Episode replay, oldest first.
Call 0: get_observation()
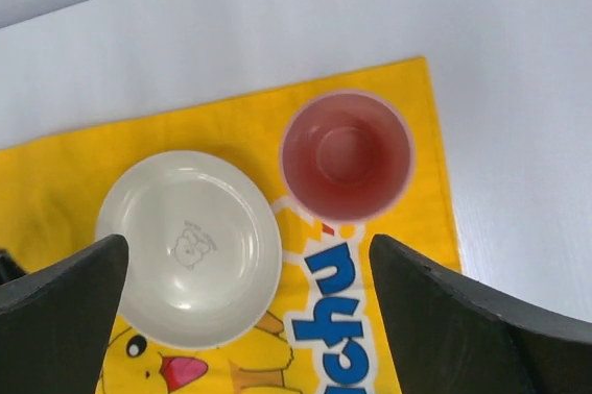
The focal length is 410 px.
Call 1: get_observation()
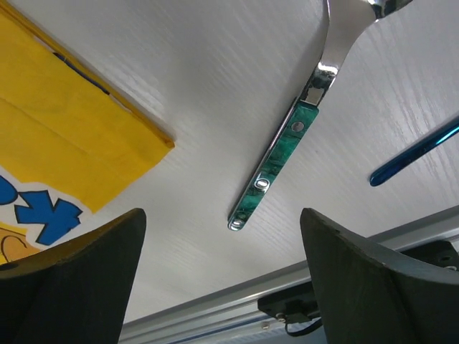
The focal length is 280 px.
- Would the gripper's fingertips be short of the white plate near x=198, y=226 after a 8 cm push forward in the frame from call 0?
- Yes
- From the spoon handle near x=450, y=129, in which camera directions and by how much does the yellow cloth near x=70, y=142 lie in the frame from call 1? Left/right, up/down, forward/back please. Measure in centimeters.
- 21.6 cm to the left, 0.7 cm down and 0.7 cm forward
